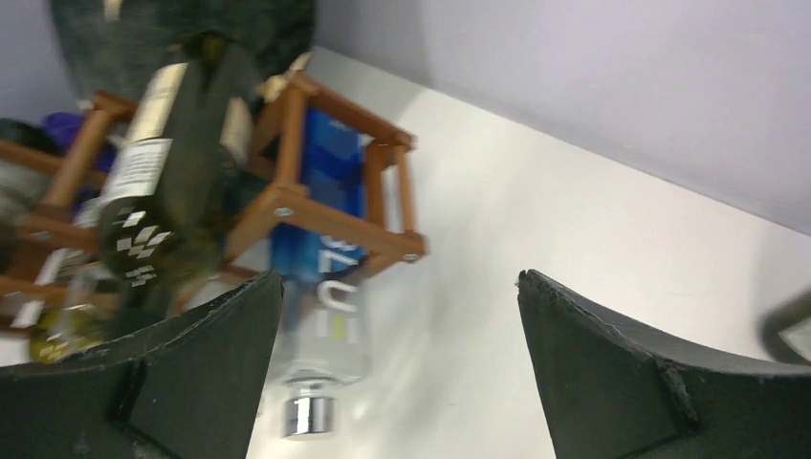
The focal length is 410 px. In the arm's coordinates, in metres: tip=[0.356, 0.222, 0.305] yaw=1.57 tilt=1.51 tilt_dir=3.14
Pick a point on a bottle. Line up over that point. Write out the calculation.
Bottle: pixel (167, 193)
Going straight down, the gripper lands at: (413, 430)
Offset right in the picture ≈ -0.136 m
Offset up in the picture ≈ 0.083 m
Picture right, in the arm's axes = (cos(yaw), sin(yaw)) = (cos(1.57), sin(1.57)) = (0.001, 1.000)
Picture up, in the arm's axes = (-sin(yaw), cos(yaw)) = (-1.000, 0.001)
Move = offset right × picture right + offset up × picture up = -0.136 × (0.001, 1.000) + 0.083 × (-1.000, 0.001) = (-0.083, -0.136) m
New position = tip + move = (0.356, 0.222) + (-0.083, -0.136) = (0.273, 0.086) m
Length of the move = √((-0.083)² + (-0.136)²) = 0.159 m
Already lined up (within 0.02 m)? 0.159 ≥ 0.02, so no
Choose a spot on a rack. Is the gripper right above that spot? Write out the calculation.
Rack: pixel (282, 205)
Going straight down, the gripper lands at: (413, 430)
Offset right in the picture ≈ -0.074 m
Offset up in the picture ≈ 0.087 m
Picture right, in the arm's axes = (cos(yaw), sin(yaw)) = (cos(1.57), sin(1.57)) = (0.001, 1.000)
Picture up, in the arm's axes = (-sin(yaw), cos(yaw)) = (-1.000, 0.001)
Move = offset right × picture right + offset up × picture up = -0.074 × (0.001, 1.000) + 0.087 × (-1.000, 0.001) = (-0.087, -0.074) m
New position = tip + move = (0.356, 0.222) + (-0.087, -0.074) = (0.269, 0.148) m
Length of the move = √((-0.087)² + (-0.074)²) = 0.114 m
Lined up (within 0.02 m)? 0.114 ≥ 0.02, so no
